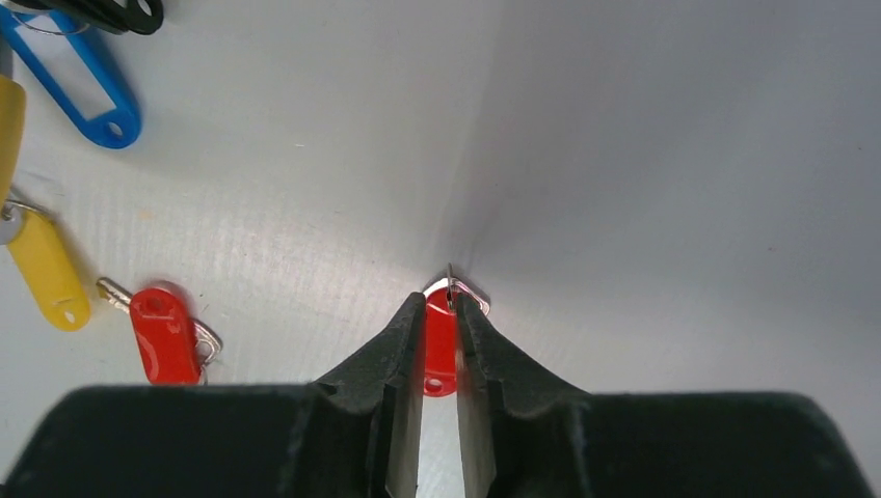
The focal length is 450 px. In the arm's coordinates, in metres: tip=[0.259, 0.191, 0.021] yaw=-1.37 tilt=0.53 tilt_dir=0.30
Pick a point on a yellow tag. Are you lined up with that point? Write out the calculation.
Yellow tag: pixel (37, 251)
Going straight down, the gripper lands at: (441, 278)
Error right in the image ≈ -0.148 m
Error up in the image ≈ 0.011 m
Image right, in the arm's axes = (cos(yaw), sin(yaw)) = (cos(-1.37), sin(-1.37)) = (0.199, -0.980)
Image up, in the arm's axes = (-sin(yaw), cos(yaw)) = (0.980, 0.199)
Move = error right * image right + error up * image up = -0.148 * (0.199, -0.980) + 0.011 * (0.980, 0.199) = (-0.019, 0.147) m
New position = tip + move = (0.259, 0.191) + (-0.019, 0.147) = (0.240, 0.338) m
Distance to move = sqrt((-0.019)^2 + 0.147^2) = 0.148 m
Lined up (within 0.02 m)? 0.148 >= 0.02, so no
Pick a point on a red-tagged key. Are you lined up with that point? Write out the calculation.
Red-tagged key: pixel (157, 308)
Going straight down, the gripper lands at: (441, 278)
Error right in the image ≈ -0.110 m
Error up in the image ≈ -0.013 m
Image right, in the arm's axes = (cos(yaw), sin(yaw)) = (cos(-1.37), sin(-1.37)) = (0.199, -0.980)
Image up, in the arm's axes = (-sin(yaw), cos(yaw)) = (0.980, 0.199)
Move = error right * image right + error up * image up = -0.110 * (0.199, -0.980) + (-0.013) * (0.980, 0.199) = (-0.035, 0.105) m
New position = tip + move = (0.259, 0.191) + (-0.035, 0.105) = (0.224, 0.296) m
Distance to move = sqrt((-0.035)^2 + 0.105^2) = 0.111 m
Lined up (within 0.02 m)? 0.111 >= 0.02, so no
